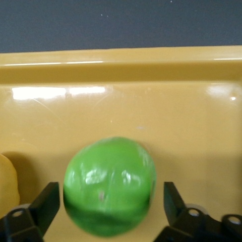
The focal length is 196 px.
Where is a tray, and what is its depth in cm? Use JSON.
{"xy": [109, 111], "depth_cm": 19.9}
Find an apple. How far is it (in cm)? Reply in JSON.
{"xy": [109, 182], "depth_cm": 13.0}
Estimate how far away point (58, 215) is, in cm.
20.3
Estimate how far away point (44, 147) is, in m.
0.205
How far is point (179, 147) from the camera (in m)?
0.193
